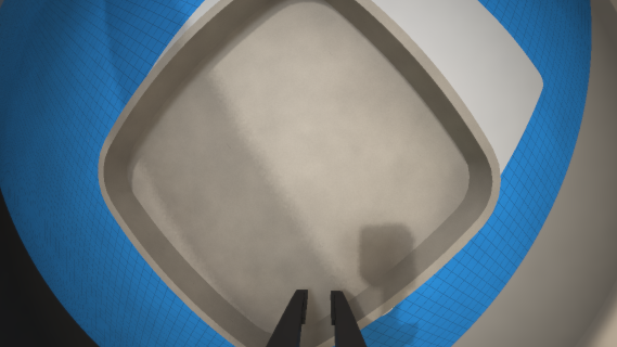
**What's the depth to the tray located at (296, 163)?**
Roughly 5.7 in

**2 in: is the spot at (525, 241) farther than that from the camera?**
Yes

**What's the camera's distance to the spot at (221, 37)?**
Roughly 5.3 in

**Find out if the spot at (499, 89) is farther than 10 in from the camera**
No

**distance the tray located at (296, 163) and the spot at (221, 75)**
Roughly 3.1 in

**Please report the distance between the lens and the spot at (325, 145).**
Roughly 5.6 in

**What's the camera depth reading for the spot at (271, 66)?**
Roughly 5.5 in

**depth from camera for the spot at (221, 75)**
Roughly 5.5 in

